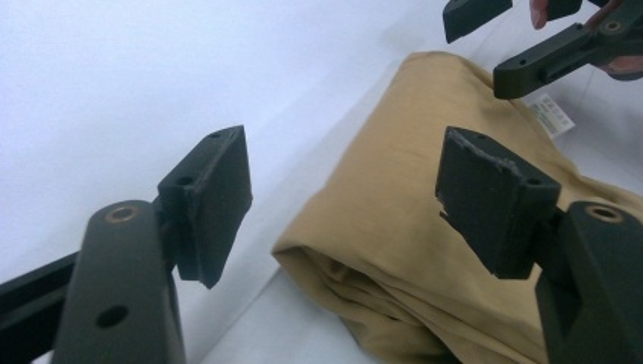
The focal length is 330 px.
**Question:** At what distance from the camera does the white label near <552, 116> appear?
(A) 195 mm (B) 92 mm
**Answer:** A

**Question:** At what distance from the camera does the spot at pixel <213, 234> appear?
(A) 39 mm (B) 82 mm
**Answer:** B

**Question:** At what distance from the camera does the spot at pixel <337, 349> appear?
(A) 283 mm (B) 62 mm (C) 133 mm
**Answer:** C

**Question:** At what distance from the camera does the spot at pixel <181, 184> appear?
(A) 147 mm (B) 77 mm
**Answer:** B

**Question:** At what distance from the camera does the spot at pixel <196, 23> appear?
(A) 202 mm (B) 101 mm
**Answer:** A

